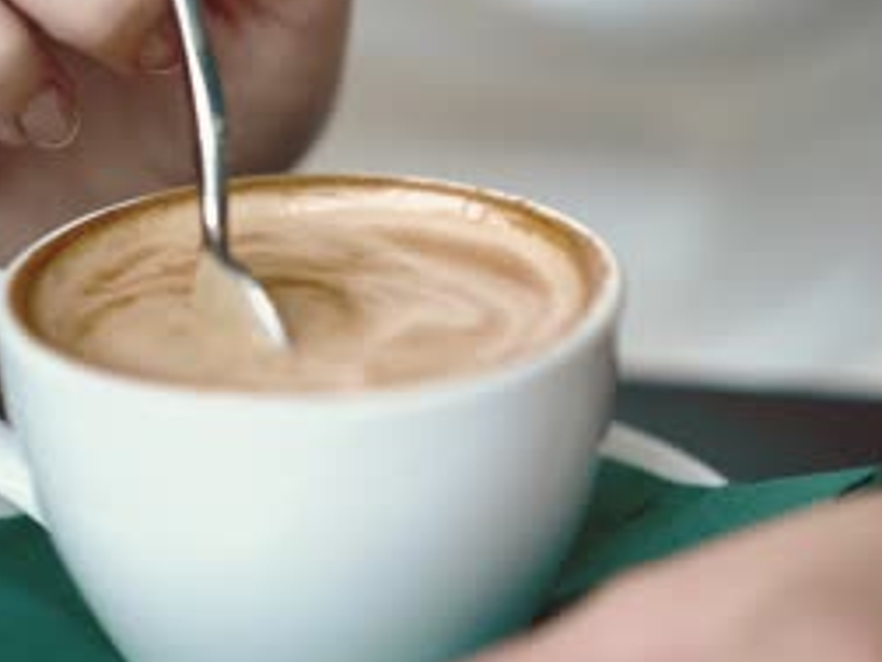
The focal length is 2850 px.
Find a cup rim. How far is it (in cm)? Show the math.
Location: (341, 397)
Endpoints: (5, 306), (621, 306)
Apparent size = 621 - 5 = 616 px
Actual size ≈ 8.7 cm
Distance from the camera = focal length × actual size / apparent size = 2850 × 8.7 / 616 = 40.3 cm
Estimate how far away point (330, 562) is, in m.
0.379
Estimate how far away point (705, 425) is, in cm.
51.8
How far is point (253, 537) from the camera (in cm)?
37.7
